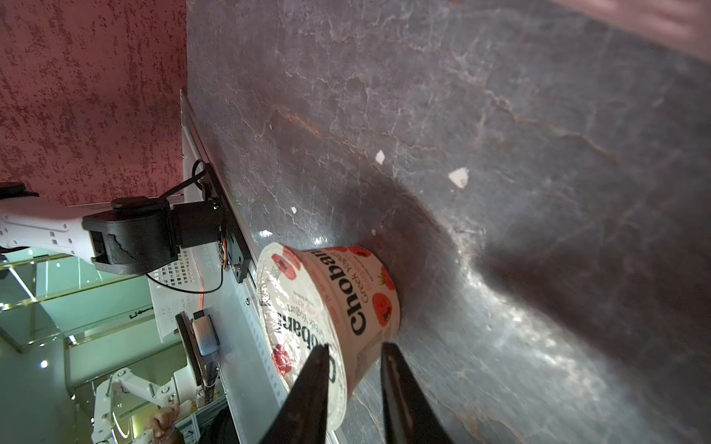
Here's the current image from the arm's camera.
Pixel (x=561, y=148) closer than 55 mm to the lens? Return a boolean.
False
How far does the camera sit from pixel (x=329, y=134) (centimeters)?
I'd say 17.8 cm.
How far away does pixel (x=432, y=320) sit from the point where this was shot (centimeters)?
Pixel (x=432, y=320) sits about 13.6 cm away.
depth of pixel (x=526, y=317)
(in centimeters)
10.1 cm from the camera.
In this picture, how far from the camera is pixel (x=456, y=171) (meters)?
I'd say 0.113 m.
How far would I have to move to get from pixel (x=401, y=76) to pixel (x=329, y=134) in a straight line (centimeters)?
About 6.7 cm, straight-line.
